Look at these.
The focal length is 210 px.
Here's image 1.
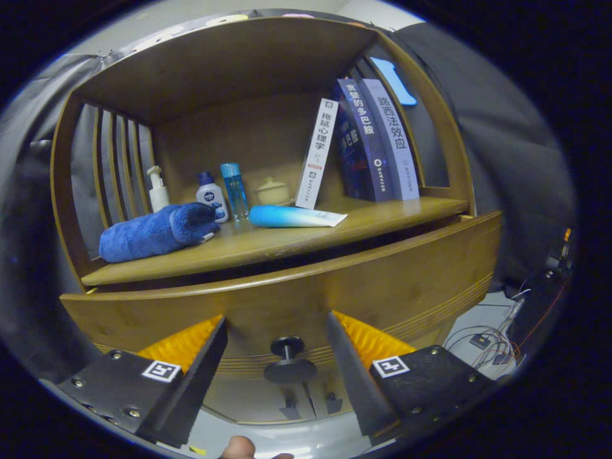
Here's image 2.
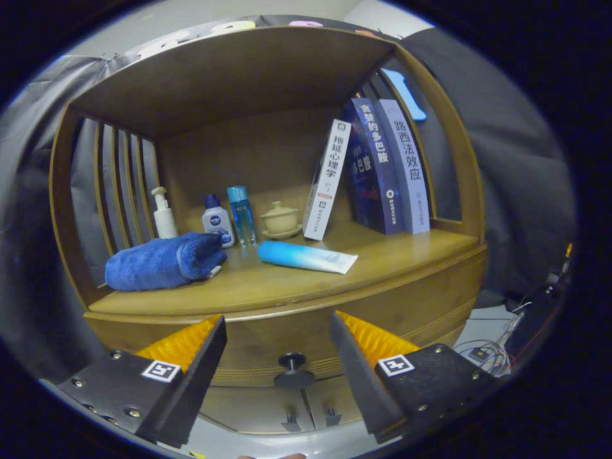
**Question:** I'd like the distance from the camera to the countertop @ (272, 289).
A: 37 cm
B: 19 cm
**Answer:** B

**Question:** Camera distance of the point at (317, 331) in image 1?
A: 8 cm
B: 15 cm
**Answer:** B

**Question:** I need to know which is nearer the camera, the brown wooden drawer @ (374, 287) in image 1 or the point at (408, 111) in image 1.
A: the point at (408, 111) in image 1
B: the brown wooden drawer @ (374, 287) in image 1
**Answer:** B

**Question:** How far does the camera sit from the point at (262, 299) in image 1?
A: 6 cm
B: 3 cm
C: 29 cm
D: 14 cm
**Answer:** D

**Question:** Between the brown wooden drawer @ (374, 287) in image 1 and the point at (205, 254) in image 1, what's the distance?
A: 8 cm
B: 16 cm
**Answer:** B

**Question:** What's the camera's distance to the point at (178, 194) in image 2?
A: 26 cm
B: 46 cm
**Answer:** B

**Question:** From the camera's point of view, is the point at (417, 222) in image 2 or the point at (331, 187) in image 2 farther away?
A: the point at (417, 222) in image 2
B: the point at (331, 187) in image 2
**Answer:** B

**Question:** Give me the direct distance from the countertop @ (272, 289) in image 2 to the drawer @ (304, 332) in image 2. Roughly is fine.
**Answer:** 6 cm

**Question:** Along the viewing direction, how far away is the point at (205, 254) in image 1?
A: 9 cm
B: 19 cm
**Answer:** B

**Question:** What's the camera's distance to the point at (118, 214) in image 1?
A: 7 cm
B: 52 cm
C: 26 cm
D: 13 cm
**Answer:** C

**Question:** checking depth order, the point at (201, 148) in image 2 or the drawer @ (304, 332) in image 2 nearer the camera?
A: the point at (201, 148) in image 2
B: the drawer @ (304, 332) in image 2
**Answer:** B

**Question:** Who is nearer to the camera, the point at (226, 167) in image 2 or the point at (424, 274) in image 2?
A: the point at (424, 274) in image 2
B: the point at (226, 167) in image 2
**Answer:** A

